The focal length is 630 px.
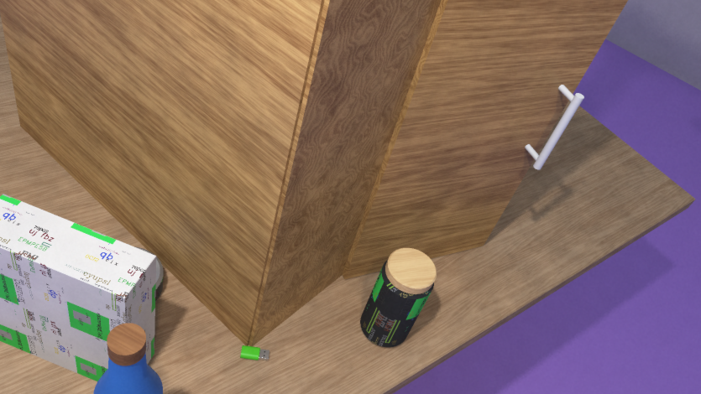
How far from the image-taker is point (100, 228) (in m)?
0.868

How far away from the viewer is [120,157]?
31.01 inches

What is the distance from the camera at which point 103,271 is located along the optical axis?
0.600m

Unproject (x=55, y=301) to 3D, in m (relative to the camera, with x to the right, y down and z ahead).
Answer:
(-0.292, 0.103, 0.629)

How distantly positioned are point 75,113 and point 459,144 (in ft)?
1.618

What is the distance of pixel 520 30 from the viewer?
2.179 feet

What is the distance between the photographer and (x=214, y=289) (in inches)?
30.77

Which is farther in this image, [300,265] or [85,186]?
[85,186]

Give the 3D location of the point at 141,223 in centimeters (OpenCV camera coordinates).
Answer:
(-27.5, 3.5, 83.5)

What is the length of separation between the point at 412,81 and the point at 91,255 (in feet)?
1.199

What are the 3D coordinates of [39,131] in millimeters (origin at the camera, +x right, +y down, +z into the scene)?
(-454, -96, 925)

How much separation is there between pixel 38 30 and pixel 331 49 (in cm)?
47.1

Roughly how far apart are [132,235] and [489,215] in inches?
20.24

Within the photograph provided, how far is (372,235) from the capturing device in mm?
842

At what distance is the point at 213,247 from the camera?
0.734 meters

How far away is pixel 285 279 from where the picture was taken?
0.741 meters

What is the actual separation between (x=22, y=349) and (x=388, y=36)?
0.543 meters

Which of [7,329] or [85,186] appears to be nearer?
[7,329]

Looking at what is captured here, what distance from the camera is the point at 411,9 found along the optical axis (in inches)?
22.23

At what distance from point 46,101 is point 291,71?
0.504 metres
